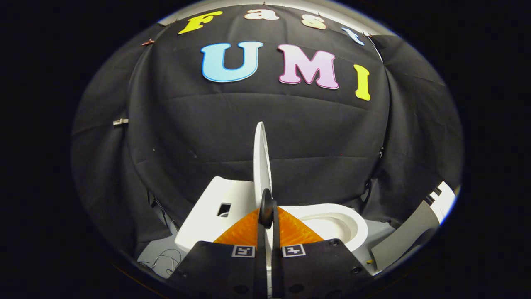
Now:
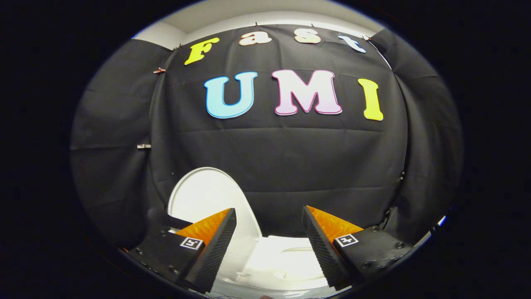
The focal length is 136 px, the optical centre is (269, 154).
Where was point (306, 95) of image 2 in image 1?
[309, 69]
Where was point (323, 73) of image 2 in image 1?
[326, 54]
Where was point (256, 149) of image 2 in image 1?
[257, 115]
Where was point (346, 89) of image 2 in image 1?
[343, 71]
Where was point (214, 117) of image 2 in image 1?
[211, 81]
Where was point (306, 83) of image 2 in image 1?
[310, 59]
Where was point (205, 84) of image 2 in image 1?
[203, 49]
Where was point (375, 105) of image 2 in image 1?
[365, 88]
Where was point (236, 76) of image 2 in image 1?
[240, 44]
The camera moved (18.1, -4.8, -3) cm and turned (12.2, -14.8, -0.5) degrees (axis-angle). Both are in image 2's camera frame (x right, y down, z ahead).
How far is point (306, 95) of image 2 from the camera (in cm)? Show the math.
Match in image 1: (309, 69)
Lens distortion: too large to triangulate
Estimated depth ~ 63.9 cm
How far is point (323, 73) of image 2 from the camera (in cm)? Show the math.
Match in image 1: (326, 54)
Lens distortion: too large to triangulate
Estimated depth ~ 60.2 cm
